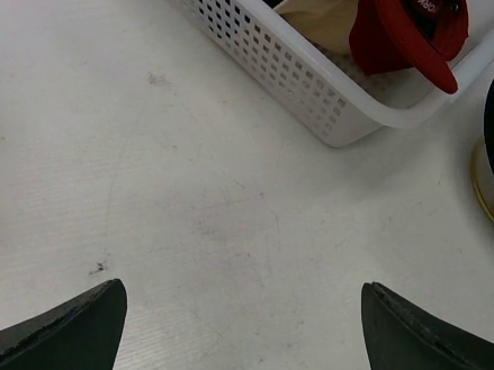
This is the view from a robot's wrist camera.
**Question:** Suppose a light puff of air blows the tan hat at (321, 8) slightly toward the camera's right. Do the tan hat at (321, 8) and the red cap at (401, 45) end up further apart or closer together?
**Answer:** closer together

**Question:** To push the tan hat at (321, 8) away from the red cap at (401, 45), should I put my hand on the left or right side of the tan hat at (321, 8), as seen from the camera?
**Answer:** right

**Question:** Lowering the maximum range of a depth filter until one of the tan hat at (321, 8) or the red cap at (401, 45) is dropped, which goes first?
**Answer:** the tan hat

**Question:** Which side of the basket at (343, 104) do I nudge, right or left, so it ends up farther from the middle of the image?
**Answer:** left

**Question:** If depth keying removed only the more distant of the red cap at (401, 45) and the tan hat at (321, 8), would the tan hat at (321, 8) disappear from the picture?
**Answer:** yes

